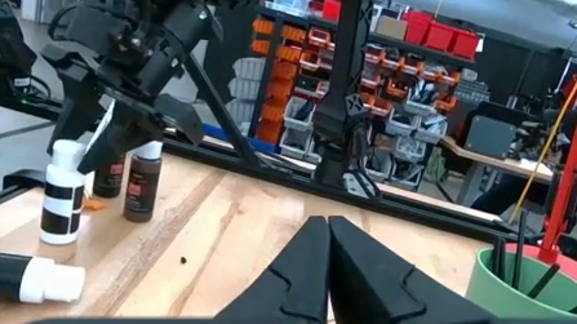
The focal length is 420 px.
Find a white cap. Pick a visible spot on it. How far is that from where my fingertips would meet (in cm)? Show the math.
Where the fingertips would meet: at (325, 231), depth ~ 10.9 cm
White cap: at (66, 275), depth ~ 32.7 cm
Ahead = object depth - fingertip depth = 32.7 - 10.9 = 21.8 cm
Right of the fingertips ~ -18.2 cm
Down from the fingertips ~ 7.2 cm
Distance = sqrt(ahead**2 + right**2 + down**2) = sqrt(21.8**2 + (-18.2)**2 + 7.2**2) = 29.3 cm
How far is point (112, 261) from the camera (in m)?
0.397
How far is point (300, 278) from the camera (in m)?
0.070
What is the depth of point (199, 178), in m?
0.648
